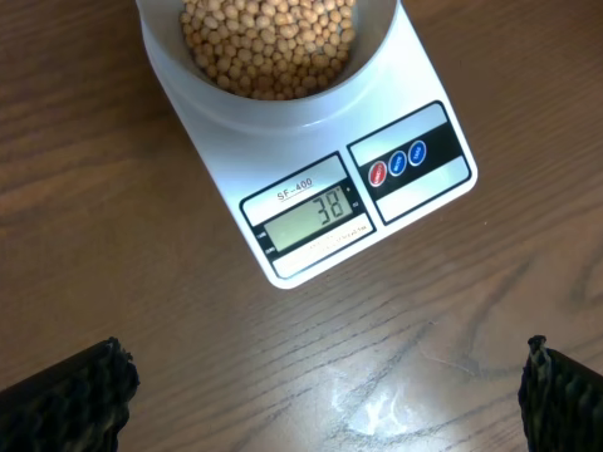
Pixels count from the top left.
Work out how far the gripper fingertips are from the scale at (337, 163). Round it. -> about 17 cm
